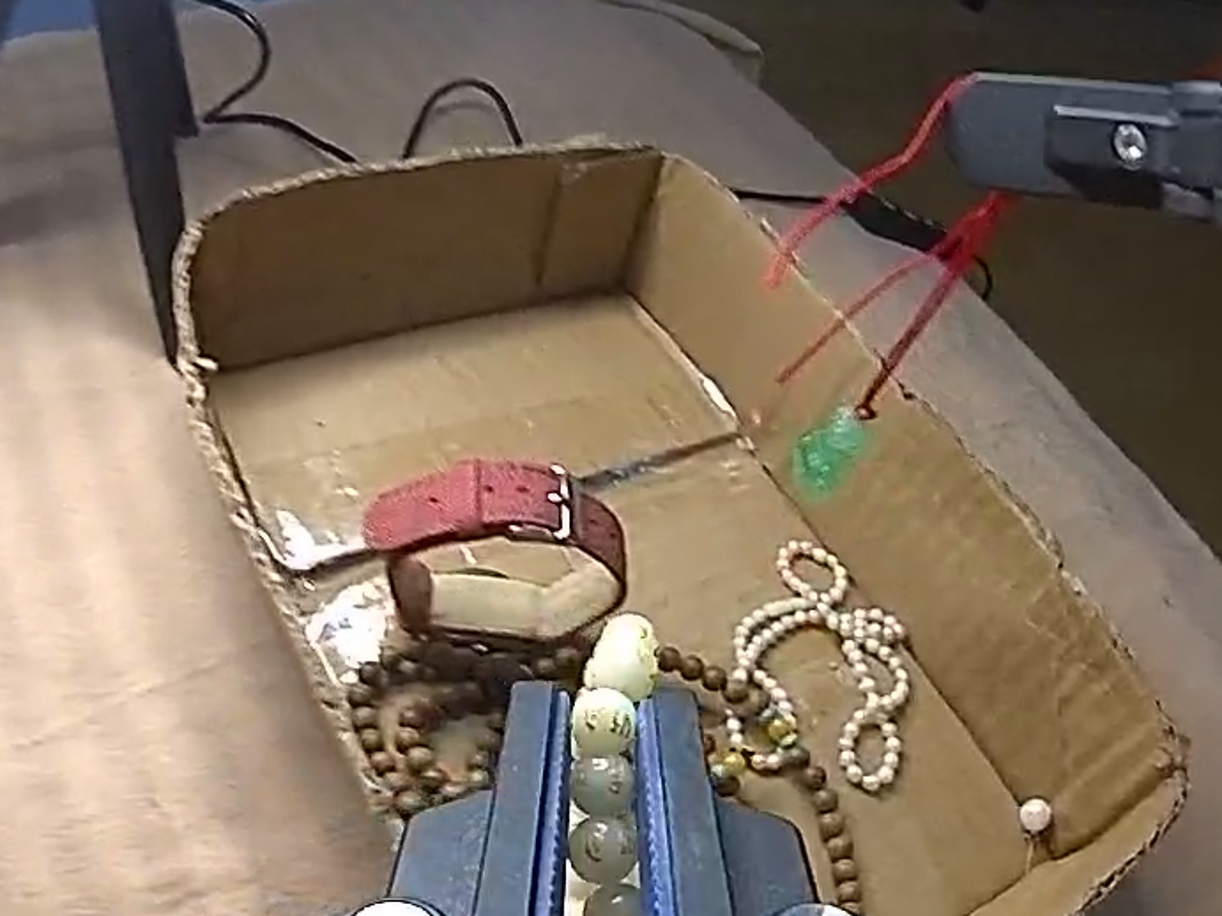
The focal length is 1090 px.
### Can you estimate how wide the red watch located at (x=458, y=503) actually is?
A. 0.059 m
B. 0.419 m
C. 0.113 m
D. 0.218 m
A.

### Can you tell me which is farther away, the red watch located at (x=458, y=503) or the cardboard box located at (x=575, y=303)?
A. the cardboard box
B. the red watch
A.

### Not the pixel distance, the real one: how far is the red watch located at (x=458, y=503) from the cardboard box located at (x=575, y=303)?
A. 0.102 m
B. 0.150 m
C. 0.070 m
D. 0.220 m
B.

